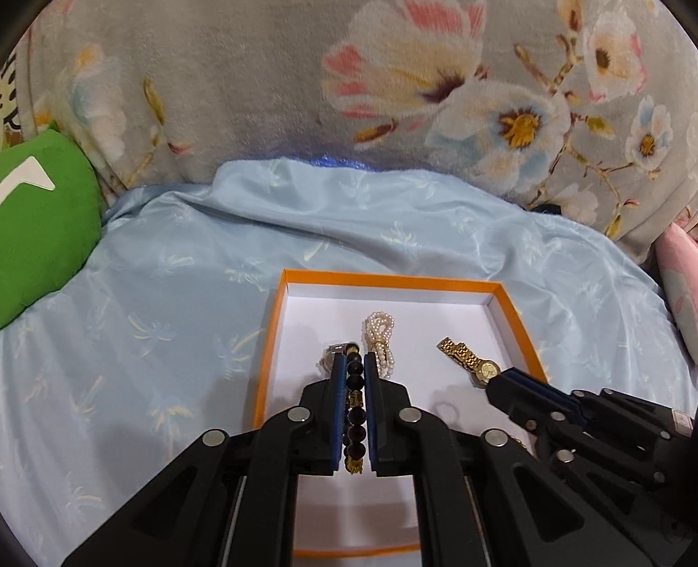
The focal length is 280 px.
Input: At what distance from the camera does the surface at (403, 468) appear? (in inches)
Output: 2.5
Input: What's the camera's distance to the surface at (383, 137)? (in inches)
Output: 12.3
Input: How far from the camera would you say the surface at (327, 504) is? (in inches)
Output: 5.0
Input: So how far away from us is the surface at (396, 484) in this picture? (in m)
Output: 0.139
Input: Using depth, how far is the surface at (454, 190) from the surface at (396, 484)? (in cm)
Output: 31.6
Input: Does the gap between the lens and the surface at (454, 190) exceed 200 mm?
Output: Yes.
